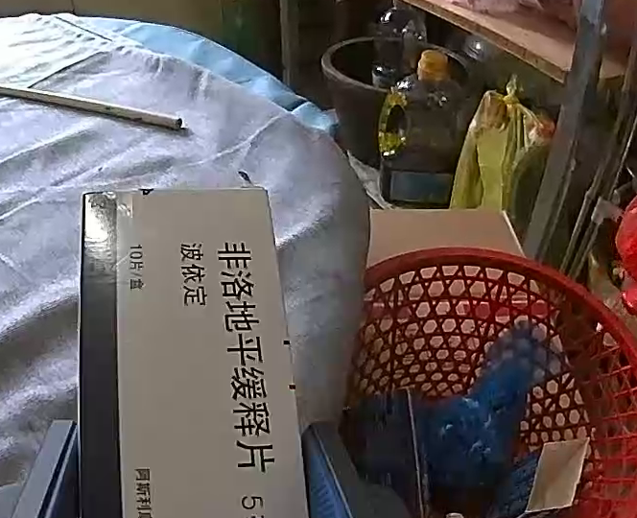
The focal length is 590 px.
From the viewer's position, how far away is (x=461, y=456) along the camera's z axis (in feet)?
1.274

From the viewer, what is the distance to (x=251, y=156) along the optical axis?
38.8 centimetres

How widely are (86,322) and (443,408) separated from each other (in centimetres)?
33.9

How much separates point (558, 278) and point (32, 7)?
145.1 centimetres

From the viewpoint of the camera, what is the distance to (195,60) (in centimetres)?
52.8

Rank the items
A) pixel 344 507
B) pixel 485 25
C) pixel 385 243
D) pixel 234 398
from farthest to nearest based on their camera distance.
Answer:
pixel 485 25
pixel 385 243
pixel 234 398
pixel 344 507

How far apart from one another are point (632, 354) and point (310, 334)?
237mm

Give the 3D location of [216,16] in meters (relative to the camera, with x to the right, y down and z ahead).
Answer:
(-0.273, -0.714, 1.615)

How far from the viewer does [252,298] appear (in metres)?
0.128

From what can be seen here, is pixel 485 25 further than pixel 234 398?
Yes

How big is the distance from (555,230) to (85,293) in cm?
69.4

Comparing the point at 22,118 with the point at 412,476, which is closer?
the point at 412,476

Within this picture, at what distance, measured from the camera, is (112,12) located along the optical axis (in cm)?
144.6

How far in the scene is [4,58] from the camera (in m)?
0.550

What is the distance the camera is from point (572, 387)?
412 millimetres

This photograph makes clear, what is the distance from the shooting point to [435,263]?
0.412m

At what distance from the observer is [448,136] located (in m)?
0.926

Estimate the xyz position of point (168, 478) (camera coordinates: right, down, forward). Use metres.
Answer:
(-0.027, 0.041, 0.103)

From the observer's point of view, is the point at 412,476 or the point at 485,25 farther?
the point at 485,25

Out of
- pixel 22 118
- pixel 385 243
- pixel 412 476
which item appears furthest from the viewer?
pixel 385 243

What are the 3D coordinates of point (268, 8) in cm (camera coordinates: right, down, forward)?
(-11.7, -71.6, 157.9)

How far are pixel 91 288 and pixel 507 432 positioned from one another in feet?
1.197

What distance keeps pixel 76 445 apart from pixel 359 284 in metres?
0.231
